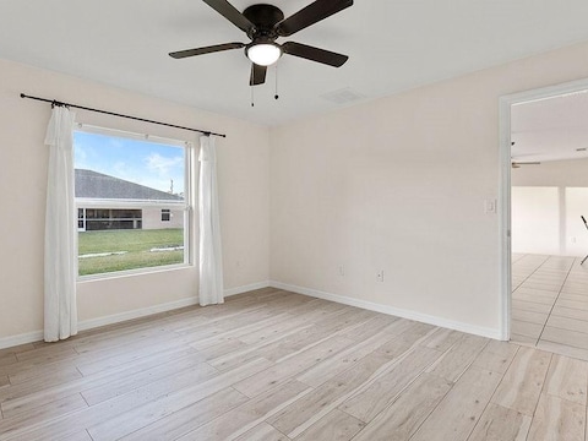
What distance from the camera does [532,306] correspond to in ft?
13.0

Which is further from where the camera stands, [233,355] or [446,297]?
[446,297]

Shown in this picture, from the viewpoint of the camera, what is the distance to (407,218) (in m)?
3.58

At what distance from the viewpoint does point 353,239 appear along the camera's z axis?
4.06m

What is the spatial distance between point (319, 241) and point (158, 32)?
2996 mm

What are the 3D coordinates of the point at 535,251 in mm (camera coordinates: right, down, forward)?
(6131, 795, 8579)

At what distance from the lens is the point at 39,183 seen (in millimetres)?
2853

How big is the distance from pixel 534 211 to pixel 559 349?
281 inches

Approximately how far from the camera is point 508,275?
2.98 m

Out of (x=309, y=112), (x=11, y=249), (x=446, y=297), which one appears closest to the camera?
(x=11, y=249)

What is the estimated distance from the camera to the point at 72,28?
7.33ft

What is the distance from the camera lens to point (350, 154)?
4.06 meters

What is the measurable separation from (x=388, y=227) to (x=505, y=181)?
118 centimetres

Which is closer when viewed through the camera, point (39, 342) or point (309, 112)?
point (39, 342)

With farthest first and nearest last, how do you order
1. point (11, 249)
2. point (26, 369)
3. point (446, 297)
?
point (446, 297), point (11, 249), point (26, 369)

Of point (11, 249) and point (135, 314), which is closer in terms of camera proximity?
point (11, 249)

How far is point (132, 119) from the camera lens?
11.3ft

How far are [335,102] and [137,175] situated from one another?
2464 mm

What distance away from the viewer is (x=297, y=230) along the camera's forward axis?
4.68 m

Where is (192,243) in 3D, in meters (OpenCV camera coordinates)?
(-1.30, 0.29, 4.06)

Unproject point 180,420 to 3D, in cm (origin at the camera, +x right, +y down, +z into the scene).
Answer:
(-64, 113, 179)

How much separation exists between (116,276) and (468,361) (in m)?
3.40

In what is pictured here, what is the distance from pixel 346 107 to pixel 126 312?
11.5ft
